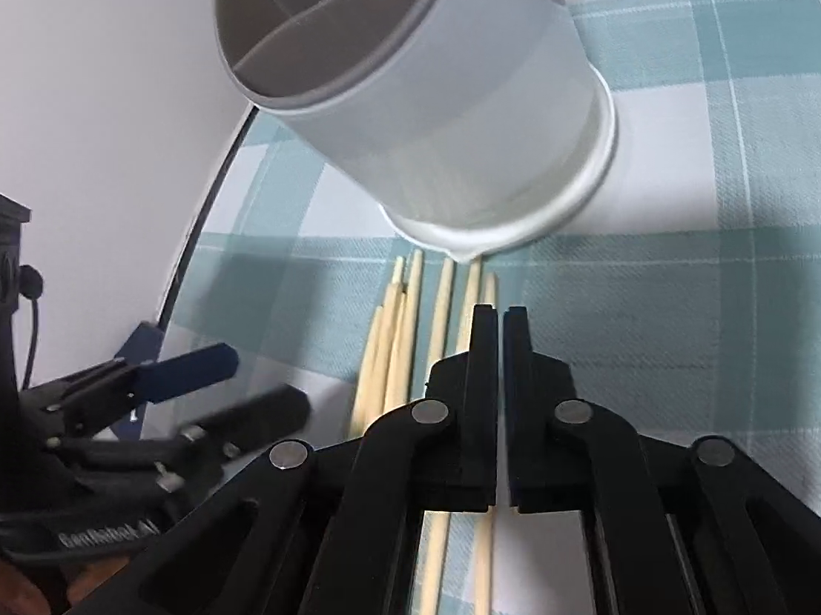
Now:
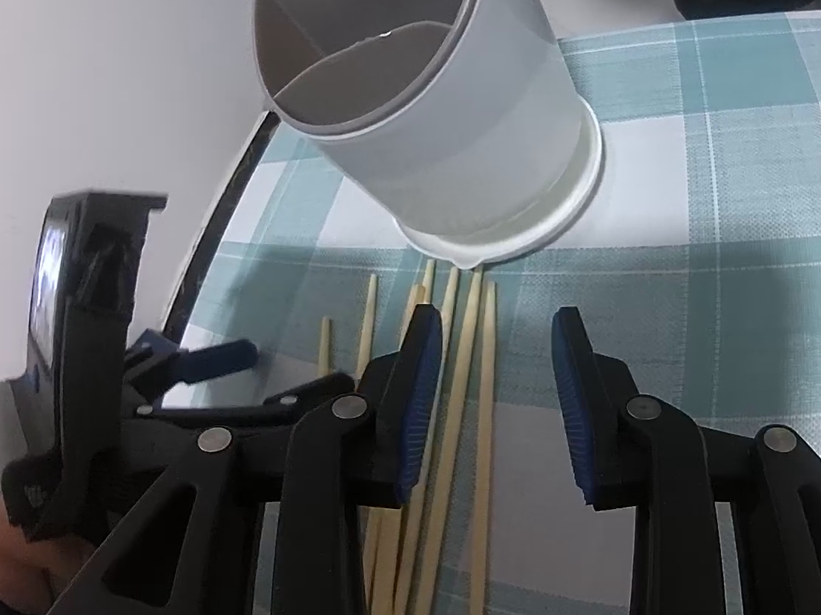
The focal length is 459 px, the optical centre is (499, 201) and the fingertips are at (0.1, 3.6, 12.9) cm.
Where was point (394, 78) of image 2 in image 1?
[369, 36]
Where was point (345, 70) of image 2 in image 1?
[313, 30]
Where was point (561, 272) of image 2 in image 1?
[573, 262]
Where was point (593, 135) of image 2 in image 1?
[605, 106]
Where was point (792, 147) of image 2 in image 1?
out of view
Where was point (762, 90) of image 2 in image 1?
[790, 57]
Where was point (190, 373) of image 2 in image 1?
[160, 387]
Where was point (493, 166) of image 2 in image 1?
[489, 140]
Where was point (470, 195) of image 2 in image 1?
[463, 175]
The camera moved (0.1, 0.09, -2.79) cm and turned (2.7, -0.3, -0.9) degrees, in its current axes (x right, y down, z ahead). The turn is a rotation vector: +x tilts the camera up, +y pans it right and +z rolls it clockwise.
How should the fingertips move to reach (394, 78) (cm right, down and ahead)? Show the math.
Same point in image 1: (369, 36)
Lens distortion: too large to triangulate
Depth by eye ≈ 14.4 cm
Right of the camera ≈ -3.4 cm
Down from the camera ≈ -4.0 cm
Offset = (right, down, depth) − fingertips = (-3.4, -4.0, 14.4) − (0.1, 3.6, 12.9) = (-3.5, -7.6, 1.5) cm
Between the fingers? no
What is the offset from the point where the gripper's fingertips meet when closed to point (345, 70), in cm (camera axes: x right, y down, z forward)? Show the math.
Same point in image 1: (313, 30)
Lens distortion: too large to triangulate
Depth by eye ≈ 15.3 cm
Right of the camera ≈ -5.5 cm
Down from the camera ≈ -4.7 cm
Offset = (right, down, depth) − fingertips = (-5.5, -4.7, 15.3) − (0.1, 3.6, 12.9) = (-5.6, -8.3, 2.4) cm
Between the fingers? no
